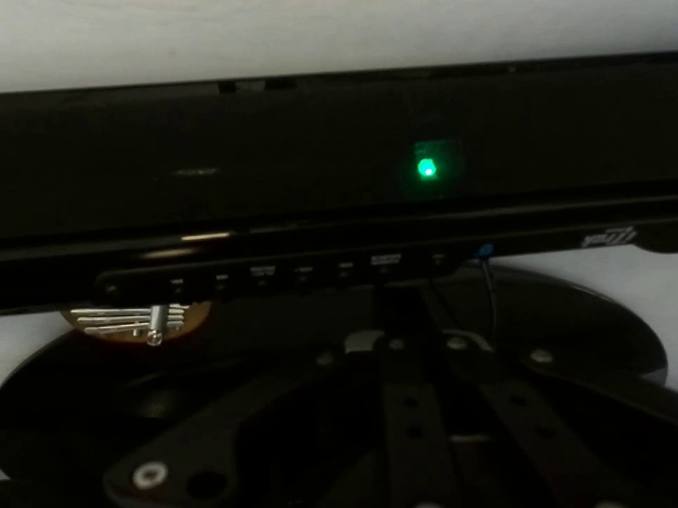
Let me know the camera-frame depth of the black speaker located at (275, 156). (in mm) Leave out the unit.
165
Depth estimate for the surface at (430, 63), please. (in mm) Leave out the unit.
216
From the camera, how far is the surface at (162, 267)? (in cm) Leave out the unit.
15.2
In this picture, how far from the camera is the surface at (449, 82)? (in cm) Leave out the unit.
18.4
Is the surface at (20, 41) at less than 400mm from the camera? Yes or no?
Yes.
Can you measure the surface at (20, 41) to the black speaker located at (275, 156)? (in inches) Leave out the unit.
4.3
